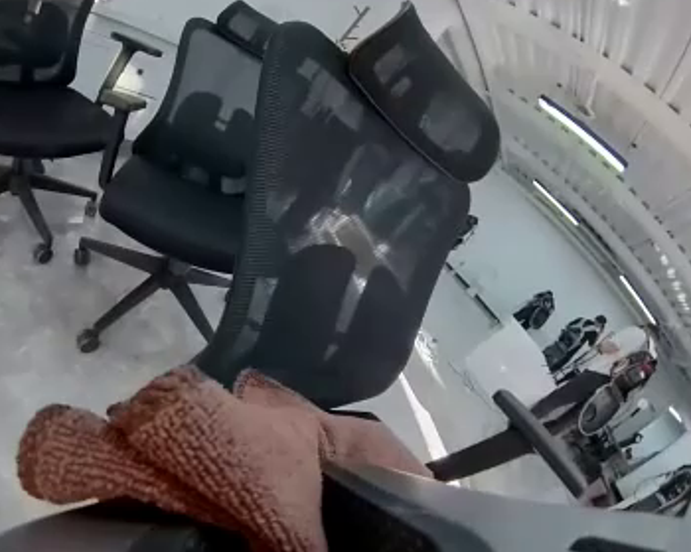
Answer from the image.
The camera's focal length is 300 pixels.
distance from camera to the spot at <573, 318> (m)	4.86
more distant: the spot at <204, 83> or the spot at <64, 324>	spot at <204, 83>
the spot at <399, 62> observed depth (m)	0.40
